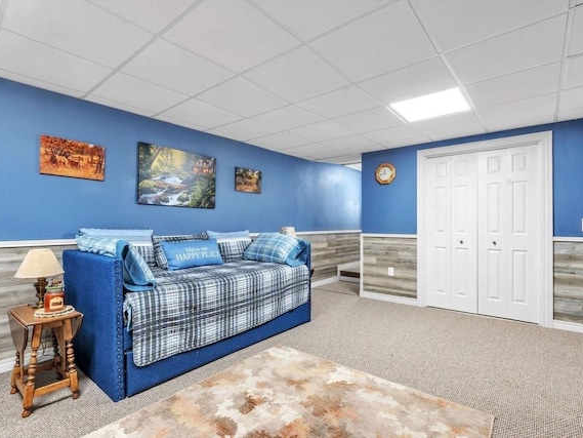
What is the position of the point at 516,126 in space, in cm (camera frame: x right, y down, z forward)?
(268, -110, 366)

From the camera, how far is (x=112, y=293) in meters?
1.99

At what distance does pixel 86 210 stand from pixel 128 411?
6.22 feet

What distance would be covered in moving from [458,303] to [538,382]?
6.45 feet

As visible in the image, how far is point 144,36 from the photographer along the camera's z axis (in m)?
1.91

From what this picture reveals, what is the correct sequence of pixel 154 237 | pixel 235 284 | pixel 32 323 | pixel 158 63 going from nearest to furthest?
pixel 32 323 → pixel 158 63 → pixel 235 284 → pixel 154 237

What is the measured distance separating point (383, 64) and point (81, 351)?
315 centimetres

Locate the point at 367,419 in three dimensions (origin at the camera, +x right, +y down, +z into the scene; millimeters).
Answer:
(432, 1138, 1752)

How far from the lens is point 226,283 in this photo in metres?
2.64

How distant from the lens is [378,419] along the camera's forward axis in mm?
1752

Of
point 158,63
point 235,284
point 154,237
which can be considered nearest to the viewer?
point 158,63

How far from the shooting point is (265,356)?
8.48 feet

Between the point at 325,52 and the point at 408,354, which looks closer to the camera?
the point at 325,52

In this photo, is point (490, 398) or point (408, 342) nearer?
point (490, 398)

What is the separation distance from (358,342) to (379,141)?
2.72 meters

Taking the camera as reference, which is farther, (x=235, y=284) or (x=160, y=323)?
(x=235, y=284)

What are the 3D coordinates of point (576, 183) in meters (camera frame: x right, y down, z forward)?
(3.16, -0.40, 3.43)

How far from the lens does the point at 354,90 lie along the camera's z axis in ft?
8.77

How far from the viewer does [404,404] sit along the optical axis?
6.26 ft

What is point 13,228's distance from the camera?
2.52 m

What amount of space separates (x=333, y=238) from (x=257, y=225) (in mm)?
1980

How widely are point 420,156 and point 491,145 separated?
88 cm

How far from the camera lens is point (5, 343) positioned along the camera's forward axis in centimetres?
245
